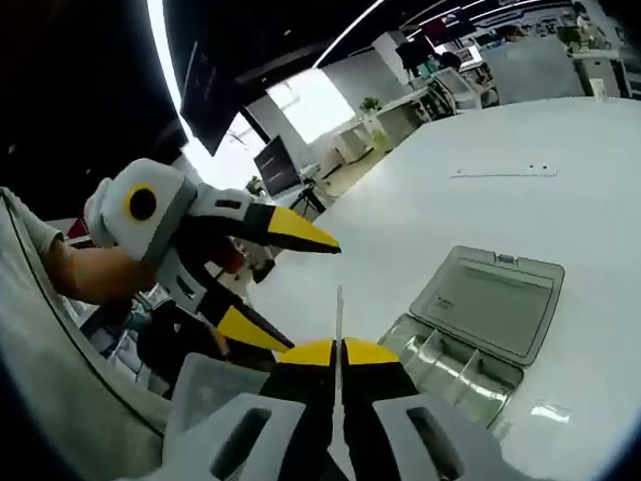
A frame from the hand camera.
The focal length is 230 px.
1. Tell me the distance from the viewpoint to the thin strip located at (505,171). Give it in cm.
35.8
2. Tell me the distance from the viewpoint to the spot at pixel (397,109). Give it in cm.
343.5
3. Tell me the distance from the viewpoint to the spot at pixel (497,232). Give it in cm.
28.0
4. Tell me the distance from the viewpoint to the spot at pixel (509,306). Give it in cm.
17.0
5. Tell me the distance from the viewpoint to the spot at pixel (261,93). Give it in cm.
394.7
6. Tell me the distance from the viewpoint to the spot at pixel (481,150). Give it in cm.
48.3
